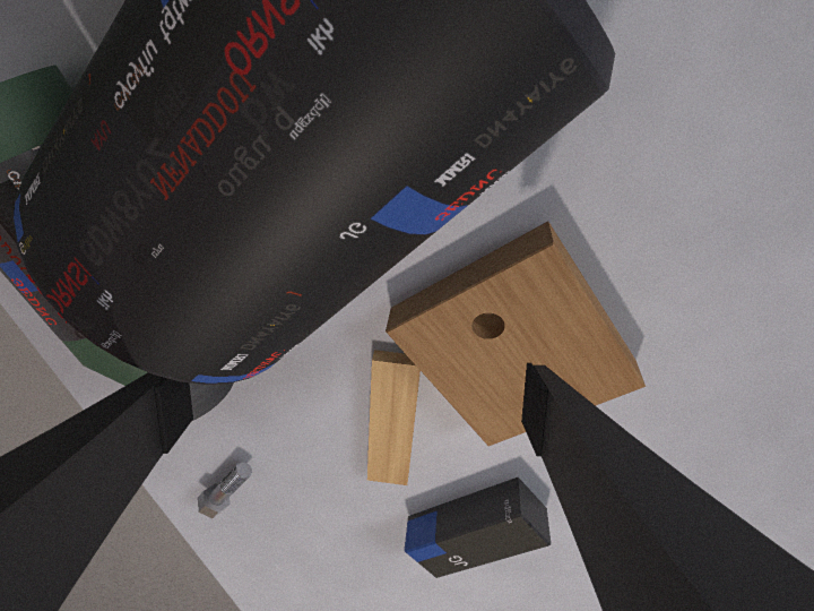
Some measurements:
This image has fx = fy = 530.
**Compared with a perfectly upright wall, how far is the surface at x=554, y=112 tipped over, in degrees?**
39 deg

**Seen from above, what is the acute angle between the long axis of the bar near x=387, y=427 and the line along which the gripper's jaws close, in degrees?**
87 deg

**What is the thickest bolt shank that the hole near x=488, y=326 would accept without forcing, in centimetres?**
1 centimeter

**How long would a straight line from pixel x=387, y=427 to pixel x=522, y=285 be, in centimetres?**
9 centimeters

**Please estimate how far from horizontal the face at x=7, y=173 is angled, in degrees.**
33 deg

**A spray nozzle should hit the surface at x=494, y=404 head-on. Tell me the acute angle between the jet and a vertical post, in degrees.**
0 deg

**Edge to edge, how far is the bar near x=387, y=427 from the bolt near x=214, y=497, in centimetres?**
5 centimeters

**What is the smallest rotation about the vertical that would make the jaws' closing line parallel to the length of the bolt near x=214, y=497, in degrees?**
54 deg

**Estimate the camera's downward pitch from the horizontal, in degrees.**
55 deg

